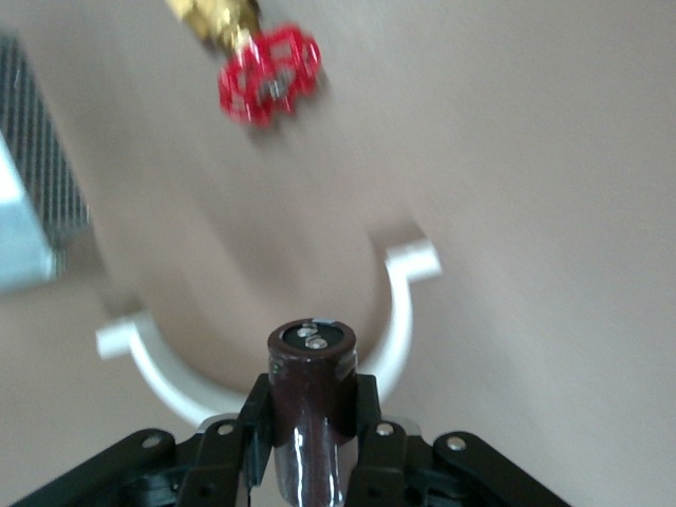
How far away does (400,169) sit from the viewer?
0.725 feet

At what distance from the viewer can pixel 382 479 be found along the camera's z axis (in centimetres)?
8.9

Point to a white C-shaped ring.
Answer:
[400, 318]

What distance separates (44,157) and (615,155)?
0.303 meters

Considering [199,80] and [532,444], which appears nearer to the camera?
[199,80]

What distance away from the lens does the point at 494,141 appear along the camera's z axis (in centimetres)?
21.4

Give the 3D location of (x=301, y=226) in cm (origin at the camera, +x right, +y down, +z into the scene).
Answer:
(-2.3, -1.8, 23.3)

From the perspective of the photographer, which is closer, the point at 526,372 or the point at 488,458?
the point at 488,458

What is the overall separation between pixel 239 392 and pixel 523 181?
21.4cm

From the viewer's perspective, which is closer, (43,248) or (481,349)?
(43,248)

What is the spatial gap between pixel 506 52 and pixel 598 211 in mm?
98

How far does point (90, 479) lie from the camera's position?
9.5cm

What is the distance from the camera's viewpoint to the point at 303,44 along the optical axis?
0.176 m

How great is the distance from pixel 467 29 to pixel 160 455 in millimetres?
219

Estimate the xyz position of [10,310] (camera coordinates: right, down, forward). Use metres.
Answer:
(-0.212, 0.033, 0.259)

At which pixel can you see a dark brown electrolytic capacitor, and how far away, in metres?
(308, 386), 0.127 metres

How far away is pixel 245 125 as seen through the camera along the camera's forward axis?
0.220 m

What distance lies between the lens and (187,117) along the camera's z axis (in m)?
0.221

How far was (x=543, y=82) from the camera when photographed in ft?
0.673
